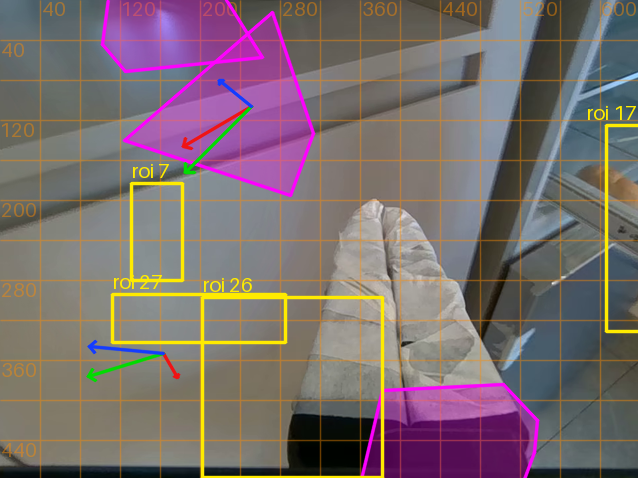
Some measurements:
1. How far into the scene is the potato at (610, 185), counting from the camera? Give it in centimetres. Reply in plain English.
55.6 centimetres, roughly.
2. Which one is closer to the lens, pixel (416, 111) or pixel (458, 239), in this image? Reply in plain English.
Pixel (416, 111), I think.
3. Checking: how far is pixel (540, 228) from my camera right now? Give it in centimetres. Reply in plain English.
Roughly 62.5 centimetres.
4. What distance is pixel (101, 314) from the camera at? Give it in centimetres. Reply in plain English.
About 33.3 centimetres from the camera.
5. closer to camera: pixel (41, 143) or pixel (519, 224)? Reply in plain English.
Pixel (41, 143) sits closer.
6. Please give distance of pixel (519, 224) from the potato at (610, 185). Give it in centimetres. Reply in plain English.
Roughly 12.6 centimetres in a straight line.
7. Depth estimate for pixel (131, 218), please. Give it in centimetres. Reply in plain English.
29.8 centimetres from the camera.
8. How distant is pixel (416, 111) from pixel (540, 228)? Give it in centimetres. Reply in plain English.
Close to 36.1 centimetres.
